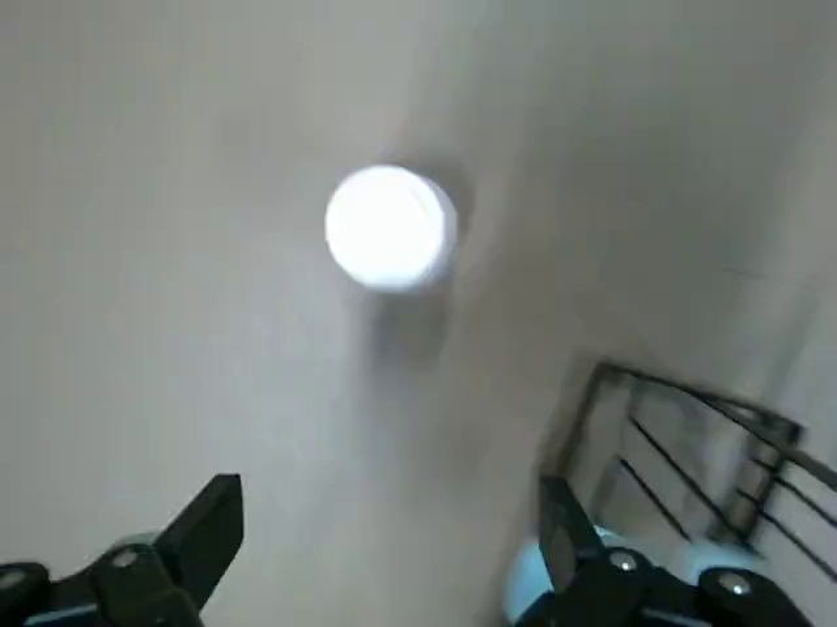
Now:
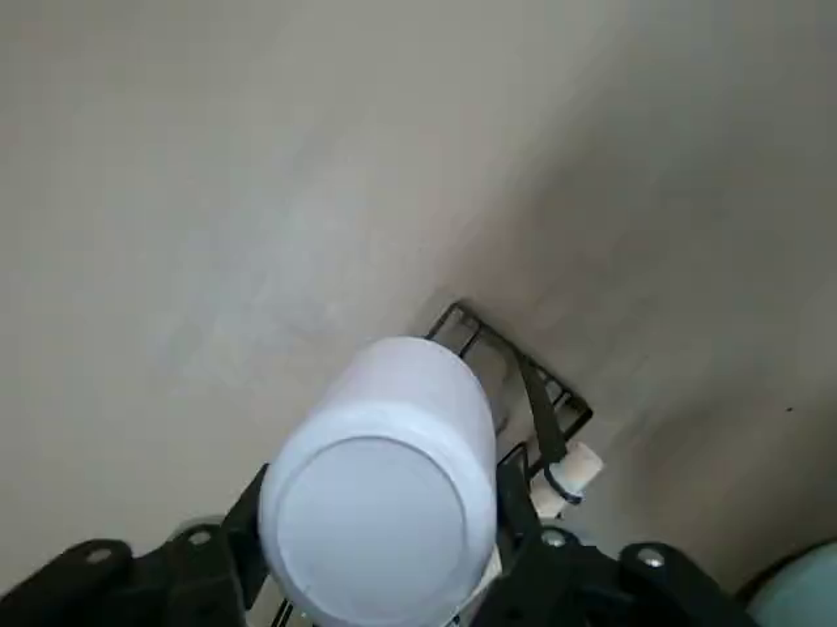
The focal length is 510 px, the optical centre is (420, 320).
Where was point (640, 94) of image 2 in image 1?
[719, 71]
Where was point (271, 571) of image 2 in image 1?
on the gripper
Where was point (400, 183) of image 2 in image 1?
[495, 257]
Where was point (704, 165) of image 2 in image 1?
[819, 116]
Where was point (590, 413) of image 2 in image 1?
[797, 427]
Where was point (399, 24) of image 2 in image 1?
[438, 96]
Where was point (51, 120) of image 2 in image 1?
[110, 327]
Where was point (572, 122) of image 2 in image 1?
[656, 126]
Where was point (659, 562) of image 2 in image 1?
on the gripper
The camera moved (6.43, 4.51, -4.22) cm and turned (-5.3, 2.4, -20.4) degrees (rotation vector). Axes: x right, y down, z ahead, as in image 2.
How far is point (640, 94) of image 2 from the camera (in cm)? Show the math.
Same point in image 1: (719, 71)
Lens distortion: small
Without the rotation = (719, 71) rotated by (5.3, -2.4, 20.4) degrees = (779, 139)
Parallax in x = 779 - 640 = 139 px
Pixels from centre = 779 - 420 = 359 px
Depth = (focal length * move right - pixels from centre * move ahead) / parallax = (510 * 6.43 - 359 * (-4.22)) / 139 = (3279.3 - (-1514.98)) / 139 = 4794.28 / 139 = 34.5 cm
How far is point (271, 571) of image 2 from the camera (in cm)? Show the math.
Same point in image 1: it moves with the camera, so can't triangulate
Depth ~ 12.0 cm
